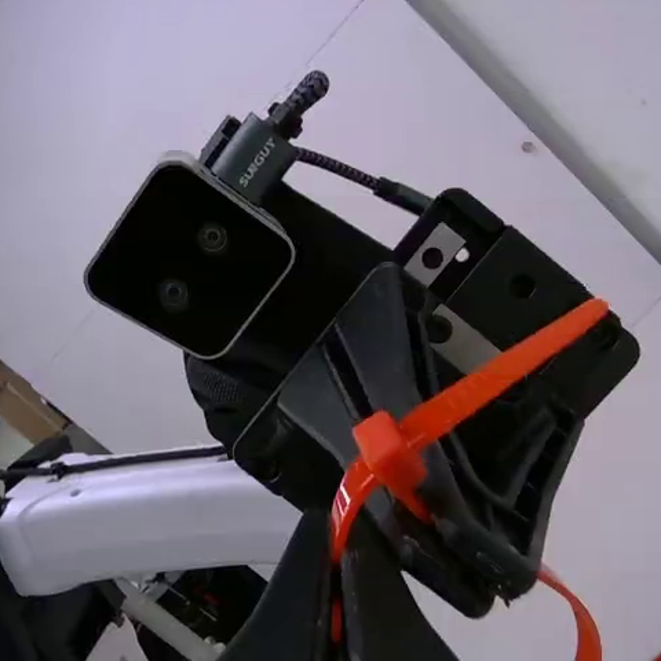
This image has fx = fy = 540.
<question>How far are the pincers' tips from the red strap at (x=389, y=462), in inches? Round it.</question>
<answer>1 inch</answer>
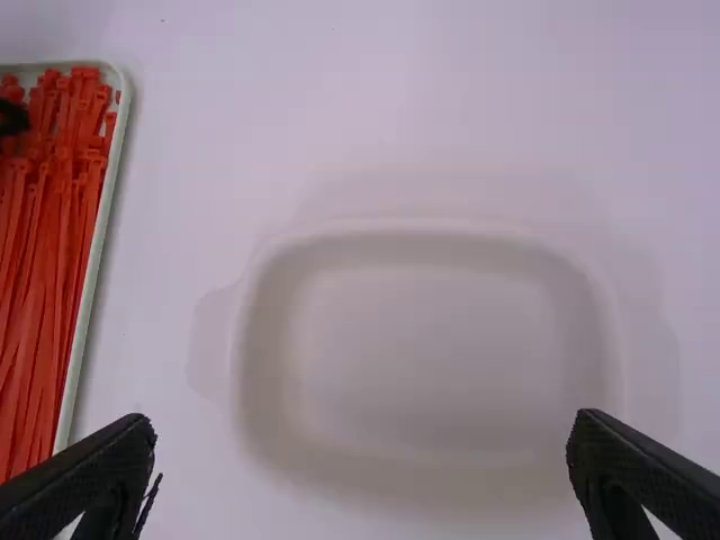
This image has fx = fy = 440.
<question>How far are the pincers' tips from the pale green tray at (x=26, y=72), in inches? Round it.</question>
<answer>16 inches</answer>
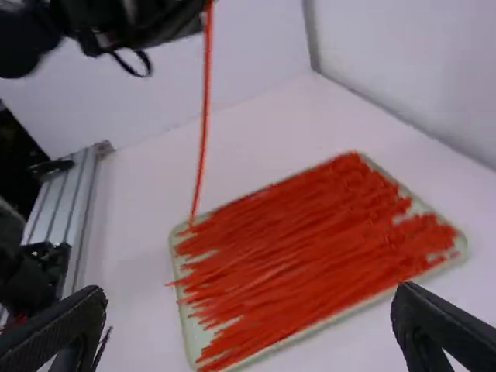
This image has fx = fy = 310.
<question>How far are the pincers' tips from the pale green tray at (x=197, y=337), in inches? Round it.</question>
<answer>13 inches</answer>
